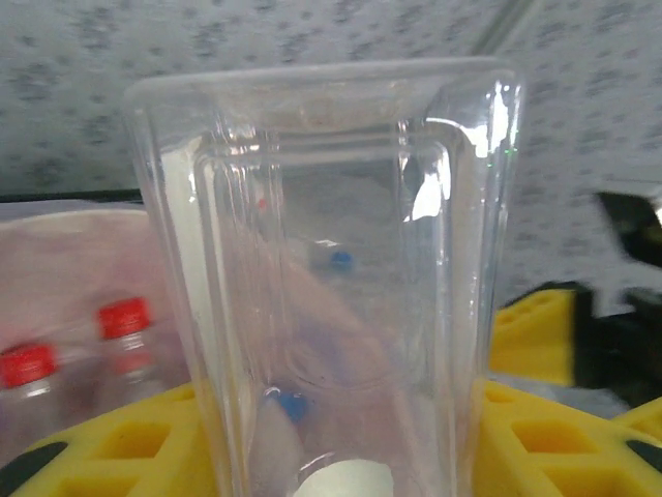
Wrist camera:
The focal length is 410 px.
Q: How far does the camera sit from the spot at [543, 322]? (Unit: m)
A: 0.226 meters.
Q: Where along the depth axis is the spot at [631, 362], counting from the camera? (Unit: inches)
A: 8.4 inches.
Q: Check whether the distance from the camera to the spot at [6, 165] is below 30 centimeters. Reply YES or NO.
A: NO.
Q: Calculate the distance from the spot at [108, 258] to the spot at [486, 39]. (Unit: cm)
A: 71.6 centimeters.
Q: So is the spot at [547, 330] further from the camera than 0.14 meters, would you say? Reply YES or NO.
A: YES.
